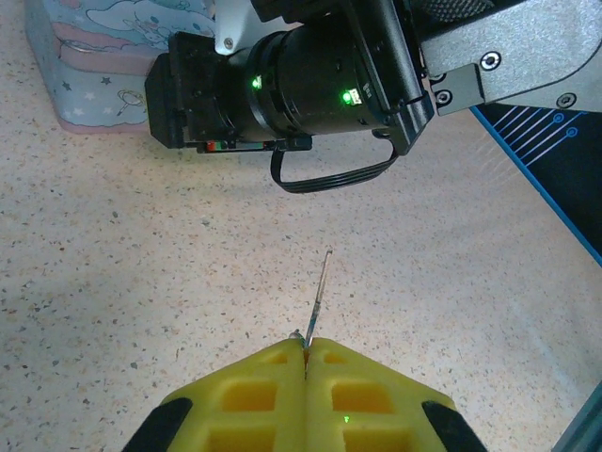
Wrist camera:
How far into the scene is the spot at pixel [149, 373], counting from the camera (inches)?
8.3 inches, roughly.

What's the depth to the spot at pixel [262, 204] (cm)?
Roughly 32.8 centimetres from the viewpoint.

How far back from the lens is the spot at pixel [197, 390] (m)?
Its depth is about 0.067 metres.

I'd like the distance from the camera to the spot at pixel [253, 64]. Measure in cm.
I'd say 19.3 centimetres.

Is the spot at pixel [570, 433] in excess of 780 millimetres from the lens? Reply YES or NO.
NO

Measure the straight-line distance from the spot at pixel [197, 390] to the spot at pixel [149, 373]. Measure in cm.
Around 16.8 centimetres, point to point.

